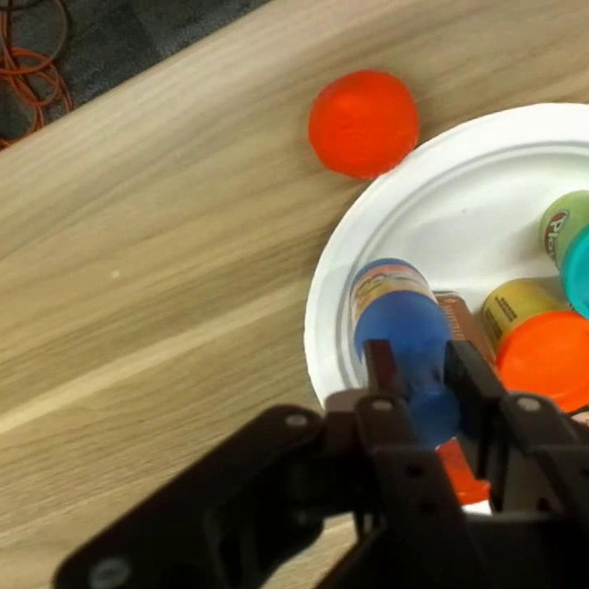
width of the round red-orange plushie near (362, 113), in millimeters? 44 mm
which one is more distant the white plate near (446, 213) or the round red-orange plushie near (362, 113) the white plate
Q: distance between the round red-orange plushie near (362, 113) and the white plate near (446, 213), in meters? 0.081 m
